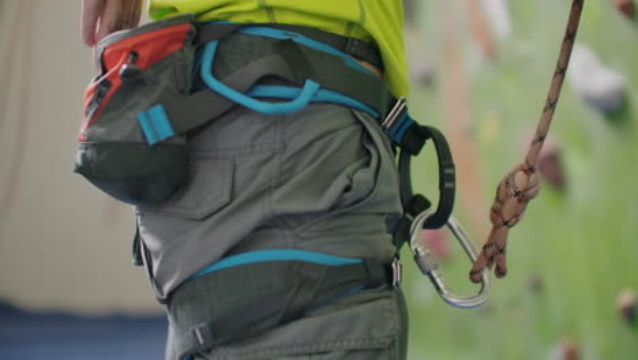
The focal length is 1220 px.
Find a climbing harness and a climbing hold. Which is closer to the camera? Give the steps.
Climbing harness: pixel (206, 89), depth ~ 118.0 cm
Climbing hold: pixel (596, 82), depth ~ 226.9 cm
Depths: 118.0 < 226.9
Answer: climbing harness
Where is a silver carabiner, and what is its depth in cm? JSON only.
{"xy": [434, 265], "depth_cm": 130.9}
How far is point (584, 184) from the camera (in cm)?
233.0
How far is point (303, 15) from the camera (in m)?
1.212
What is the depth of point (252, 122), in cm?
118.0
